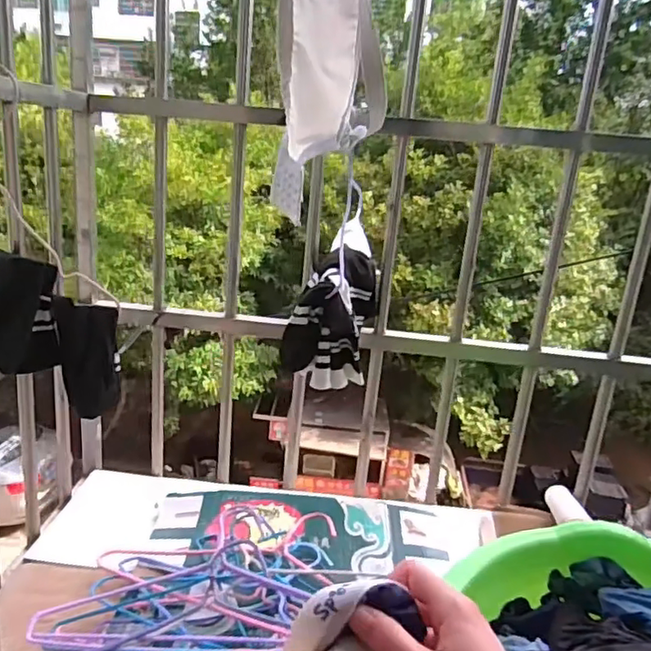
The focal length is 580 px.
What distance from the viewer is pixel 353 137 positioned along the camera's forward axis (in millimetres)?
514

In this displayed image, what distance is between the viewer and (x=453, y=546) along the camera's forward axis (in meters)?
0.854

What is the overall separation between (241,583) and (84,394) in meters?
0.302

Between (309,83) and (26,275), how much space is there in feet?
1.245

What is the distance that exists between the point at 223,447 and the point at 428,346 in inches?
14.95

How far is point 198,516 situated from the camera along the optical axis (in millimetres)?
852

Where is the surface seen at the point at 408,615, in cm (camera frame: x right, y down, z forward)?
(4.6, 16.5, 33.7)

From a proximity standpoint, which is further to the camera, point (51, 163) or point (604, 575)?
point (51, 163)

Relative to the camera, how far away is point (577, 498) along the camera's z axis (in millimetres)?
940

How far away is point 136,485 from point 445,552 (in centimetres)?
49.0

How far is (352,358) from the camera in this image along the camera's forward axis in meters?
0.799

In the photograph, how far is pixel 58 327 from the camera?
685mm

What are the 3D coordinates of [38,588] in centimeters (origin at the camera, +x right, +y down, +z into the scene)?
(-36.9, 33.7, 72.9)

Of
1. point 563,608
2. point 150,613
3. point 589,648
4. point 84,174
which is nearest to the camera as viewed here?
point 589,648

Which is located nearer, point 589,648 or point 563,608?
point 589,648

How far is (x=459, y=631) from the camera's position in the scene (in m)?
0.314

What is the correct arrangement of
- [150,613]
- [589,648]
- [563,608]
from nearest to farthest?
[589,648] → [563,608] → [150,613]

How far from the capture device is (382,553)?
81.8 cm

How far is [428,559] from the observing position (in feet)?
2.753

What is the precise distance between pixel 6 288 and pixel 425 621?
21.81 inches

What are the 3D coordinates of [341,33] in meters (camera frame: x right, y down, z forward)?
(0.013, -0.264, 0.518)
